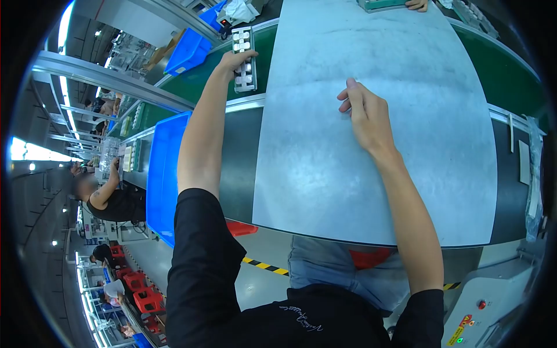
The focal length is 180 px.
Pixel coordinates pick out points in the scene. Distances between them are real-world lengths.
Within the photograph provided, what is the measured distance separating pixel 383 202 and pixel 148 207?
788mm

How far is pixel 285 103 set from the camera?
0.373m

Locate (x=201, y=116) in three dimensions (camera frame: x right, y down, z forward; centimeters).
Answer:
(-14.0, -9.9, 26.9)

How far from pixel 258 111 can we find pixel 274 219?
28.3 cm

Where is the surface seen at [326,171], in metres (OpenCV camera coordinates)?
(0.078, -0.005, 0.326)

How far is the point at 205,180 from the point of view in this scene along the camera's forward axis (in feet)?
0.786

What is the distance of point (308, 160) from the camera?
1.124 ft

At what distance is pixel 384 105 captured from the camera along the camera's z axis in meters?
0.233

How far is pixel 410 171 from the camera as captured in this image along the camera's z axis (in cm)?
25.8

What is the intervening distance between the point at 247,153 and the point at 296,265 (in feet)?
1.209

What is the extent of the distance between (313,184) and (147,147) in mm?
1020

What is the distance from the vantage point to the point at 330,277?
0.442 meters

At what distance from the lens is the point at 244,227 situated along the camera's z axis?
1.278 metres

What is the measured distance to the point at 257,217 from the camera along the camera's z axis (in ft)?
1.254

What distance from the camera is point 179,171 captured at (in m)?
0.235

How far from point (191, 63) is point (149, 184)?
1.804 feet

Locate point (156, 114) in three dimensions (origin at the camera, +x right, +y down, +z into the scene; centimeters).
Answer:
(-105.7, -49.2, 113.0)

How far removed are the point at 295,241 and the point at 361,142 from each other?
39.8 centimetres
